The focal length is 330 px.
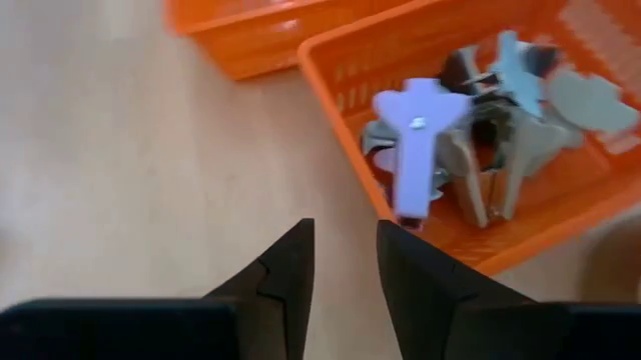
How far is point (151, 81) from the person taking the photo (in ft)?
0.659

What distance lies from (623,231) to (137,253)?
24.6cm

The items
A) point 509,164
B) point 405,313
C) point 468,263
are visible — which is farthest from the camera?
point 509,164

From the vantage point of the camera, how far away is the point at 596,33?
152 mm

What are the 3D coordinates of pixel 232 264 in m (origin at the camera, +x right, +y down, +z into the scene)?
(-0.043, 0.042, 0.162)

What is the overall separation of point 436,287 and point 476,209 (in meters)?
0.093

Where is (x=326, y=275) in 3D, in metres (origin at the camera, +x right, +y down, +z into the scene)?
(0.004, 0.047, 0.161)

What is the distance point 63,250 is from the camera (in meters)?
0.167

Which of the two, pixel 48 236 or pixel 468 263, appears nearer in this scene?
pixel 468 263

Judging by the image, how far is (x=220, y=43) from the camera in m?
0.156

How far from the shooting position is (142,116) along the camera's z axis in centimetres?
19.3

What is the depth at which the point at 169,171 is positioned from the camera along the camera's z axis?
18.0cm

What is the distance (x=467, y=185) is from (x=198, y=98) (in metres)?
0.157

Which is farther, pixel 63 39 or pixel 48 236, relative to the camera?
pixel 63 39

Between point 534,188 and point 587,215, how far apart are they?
5.7cm

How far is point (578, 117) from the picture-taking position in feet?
0.460

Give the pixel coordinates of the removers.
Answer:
(471, 131)

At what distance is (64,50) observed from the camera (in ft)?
0.691
